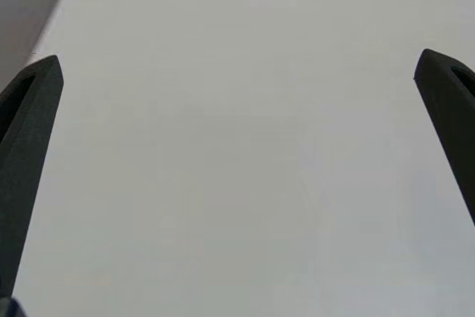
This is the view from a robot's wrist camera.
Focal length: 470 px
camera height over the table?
The camera is at 30.0 centimetres.
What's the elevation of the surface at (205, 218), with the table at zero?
It's 0.0 centimetres up.
